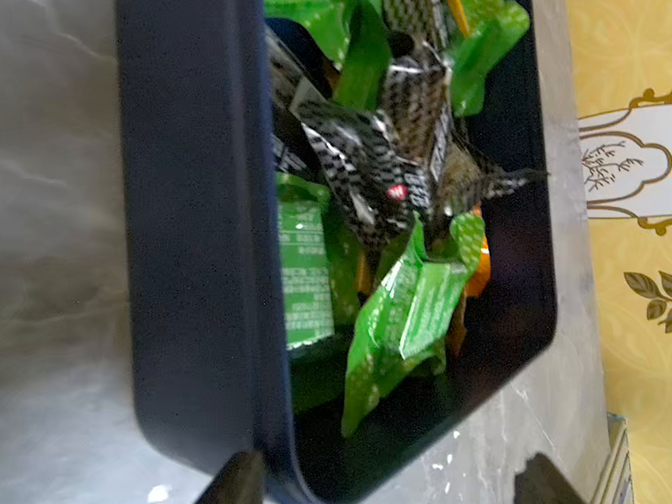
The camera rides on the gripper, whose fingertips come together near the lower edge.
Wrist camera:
1. Are the gripper and the dark blue storage box at pixel x=195, y=108 aligned to within 4 centimeters? Write 1 for yes and 0 for no.
0
2. Along the gripper's pointing direction, would the dark blue storage box at pixel x=195, y=108 lie beyond a 8.4 centimeters advance? Write 1 for yes and 0 for no.
0
